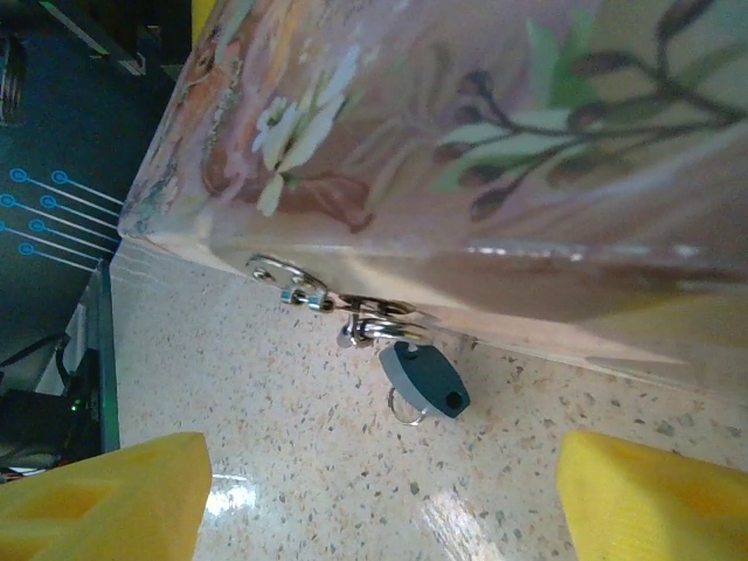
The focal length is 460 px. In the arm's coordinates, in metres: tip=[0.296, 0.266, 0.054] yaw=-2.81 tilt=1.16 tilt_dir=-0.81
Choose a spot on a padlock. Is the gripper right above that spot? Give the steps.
Padlock: at (423, 378)
Spot straight below the gripper: (502, 475)
Offset right in the picture ≈ -0.009 m
Offset up in the picture ≈ 0.024 m
Picture right, in the arm's axes = (cos(yaw), sin(yaw)) = (cos(-2.81), sin(-2.81)) = (-0.946, -0.326)
Picture up, in the arm's axes = (-sin(yaw), cos(yaw)) = (0.326, -0.946)
Move = offset right · picture right + offset up · picture up = -0.009 · (-0.946, -0.326) + 0.024 · (0.326, -0.946) = (0.016, -0.020) m
Target = tip + move = (0.296, 0.266) + (0.016, -0.020) = (0.312, 0.246) m
Length of the move = √(0.016² + (-0.020)²) = 0.026 m
Lined up (within 0.02 m)? 0.026 ≥ 0.02, so no
